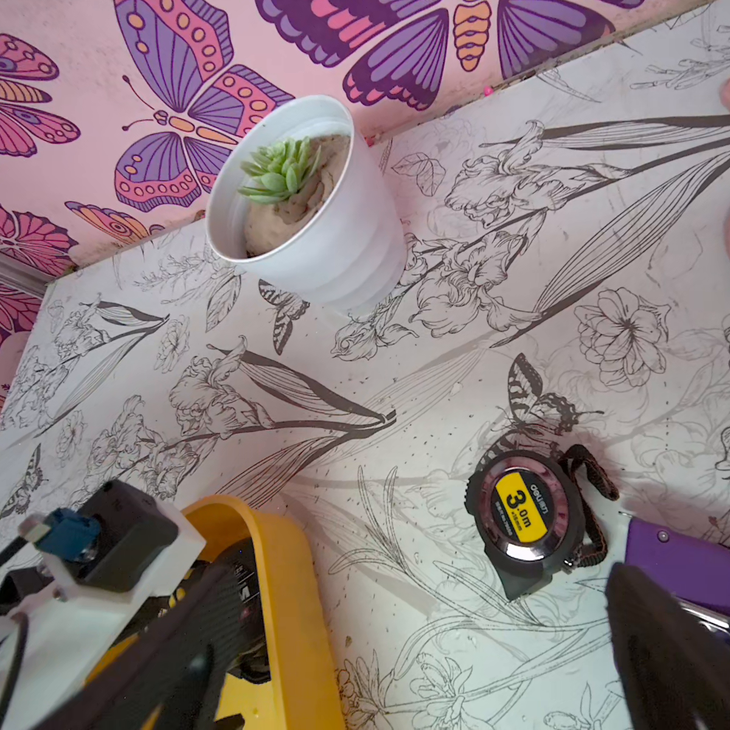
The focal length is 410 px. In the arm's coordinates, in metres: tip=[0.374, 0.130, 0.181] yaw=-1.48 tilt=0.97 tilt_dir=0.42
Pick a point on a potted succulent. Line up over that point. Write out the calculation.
Potted succulent: at (337, 226)
Spot straight below the gripper: (535, 577)
Gap right in the image ≈ -0.092 m
Gap up in the image ≈ 0.185 m
Image right, in the arm's axes = (cos(yaw), sin(yaw)) = (cos(-1.48), sin(-1.48)) = (0.091, -0.996)
Image up, in the arm's axes = (-sin(yaw), cos(yaw)) = (0.996, 0.091)
Move = gap right · image right + gap up · image up = -0.092 · (0.091, -0.996) + 0.185 · (0.996, 0.091) = (0.176, 0.108) m
New position = tip + move = (0.374, 0.130) + (0.176, 0.108) = (0.550, 0.238) m
Length of the move = √(0.176² + 0.108²) = 0.206 m
Already lined up (within 0.02 m)? 0.206 ≥ 0.02, so no
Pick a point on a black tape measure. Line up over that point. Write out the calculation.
Black tape measure: at (527, 508)
Spot straight below the gripper: (535, 577)
Gap right in the image ≈ -0.001 m
Gap up in the image ≈ 0.031 m
Image right, in the arm's axes = (cos(yaw), sin(yaw)) = (cos(-1.48), sin(-1.48)) = (0.091, -0.996)
Image up, in the arm's axes = (-sin(yaw), cos(yaw)) = (0.996, 0.091)
Move = gap right · image right + gap up · image up = -0.001 · (0.091, -0.996) + 0.031 · (0.996, 0.091) = (0.031, 0.004) m
New position = tip + move = (0.374, 0.130) + (0.031, 0.004) = (0.405, 0.134) m
Length of the move = √(0.031² + 0.004²) = 0.031 m
Already lined up (within 0.02 m)? 0.031 ≥ 0.02, so no
